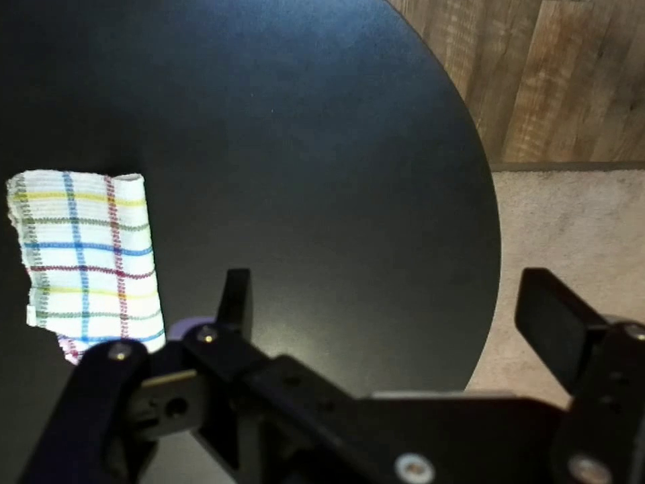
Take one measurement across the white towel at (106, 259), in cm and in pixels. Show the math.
Real size ≈ 13.5 cm
Opposite edges: (26, 271), (153, 253)
Apparent size = √((153 − 26)² + (271 − 253)²) = 128 px
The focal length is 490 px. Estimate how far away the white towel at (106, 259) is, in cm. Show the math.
Depth = focal length × real size ÷ apparent size = 490 × 13.5 ÷ 128 = 51.7 cm
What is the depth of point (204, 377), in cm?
10.9
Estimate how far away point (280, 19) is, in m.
0.47
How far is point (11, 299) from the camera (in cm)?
54.9
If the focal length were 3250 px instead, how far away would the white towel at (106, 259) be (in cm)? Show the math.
Depth = focal length × real size ÷ apparent size = 3250 × 13.5 ÷ 128 = 342.8 cm
